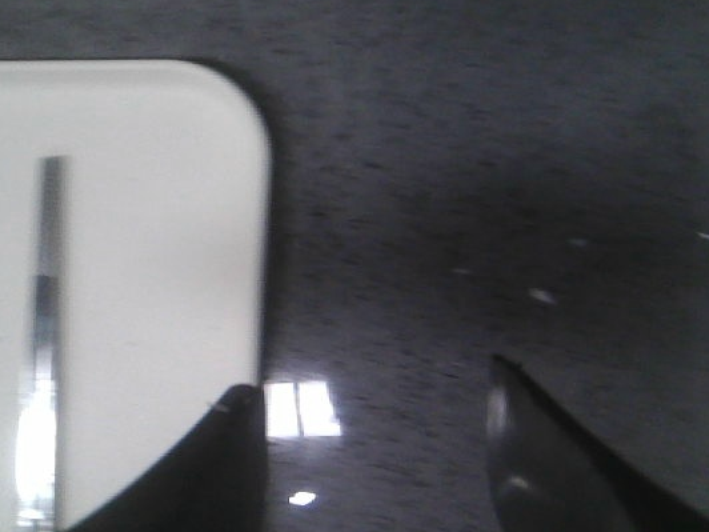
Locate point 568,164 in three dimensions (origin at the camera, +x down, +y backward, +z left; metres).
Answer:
(-0.035, -0.228, -0.075)

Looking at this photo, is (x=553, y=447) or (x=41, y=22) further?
(x=41, y=22)

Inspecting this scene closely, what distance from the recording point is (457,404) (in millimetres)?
232

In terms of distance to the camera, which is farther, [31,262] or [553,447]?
[31,262]

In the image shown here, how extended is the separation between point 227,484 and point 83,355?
15.9cm

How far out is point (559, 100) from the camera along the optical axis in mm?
227

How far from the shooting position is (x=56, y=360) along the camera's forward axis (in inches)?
9.03

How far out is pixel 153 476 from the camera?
8.4cm

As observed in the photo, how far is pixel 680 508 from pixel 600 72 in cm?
18.6

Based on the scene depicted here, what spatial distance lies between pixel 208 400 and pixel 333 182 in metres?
0.087

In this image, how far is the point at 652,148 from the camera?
0.746 feet

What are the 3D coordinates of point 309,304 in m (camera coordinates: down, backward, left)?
(0.013, -0.229, 0.016)

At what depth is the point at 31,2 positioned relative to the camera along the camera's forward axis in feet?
0.731

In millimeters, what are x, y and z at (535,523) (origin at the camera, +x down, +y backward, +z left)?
(36, -92, -25)

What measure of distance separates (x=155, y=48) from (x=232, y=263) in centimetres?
7.7

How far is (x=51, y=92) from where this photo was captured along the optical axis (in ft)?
0.731

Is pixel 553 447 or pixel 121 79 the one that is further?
pixel 121 79

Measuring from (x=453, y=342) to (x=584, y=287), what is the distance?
0.050 metres

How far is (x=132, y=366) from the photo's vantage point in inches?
9.03

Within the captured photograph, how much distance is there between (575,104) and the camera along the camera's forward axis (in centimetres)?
22.7
